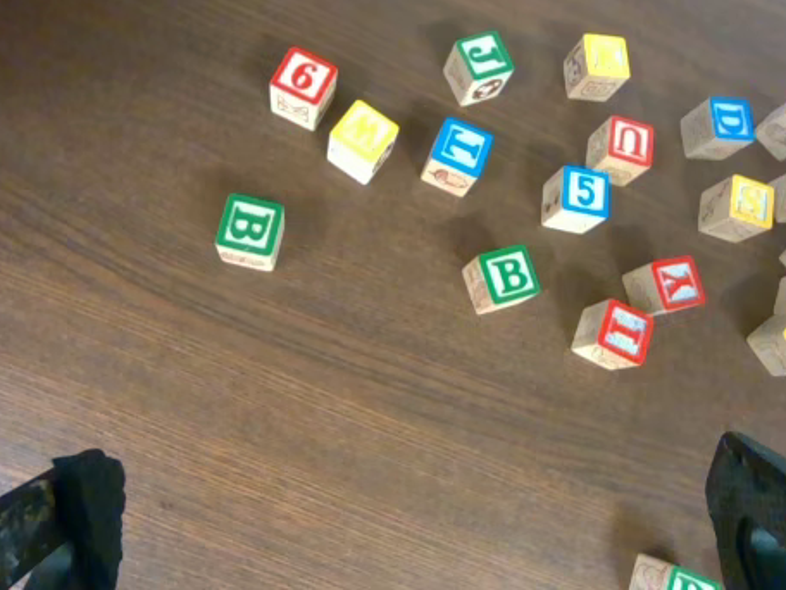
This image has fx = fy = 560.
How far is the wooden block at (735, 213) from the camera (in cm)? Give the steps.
Physical size ~ 4.2 cm
Endpoints: (731, 240), (742, 177)
Size in pixels = sqrt((742 - 731)**2 + (240 - 177)**2) = 64 px
Distance from the camera = focal length * physical size / size in pixels = 560 * 4.2 / 64 = 36.8 cm
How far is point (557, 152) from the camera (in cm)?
37.9
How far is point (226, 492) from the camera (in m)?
0.292
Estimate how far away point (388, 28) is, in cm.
38.0
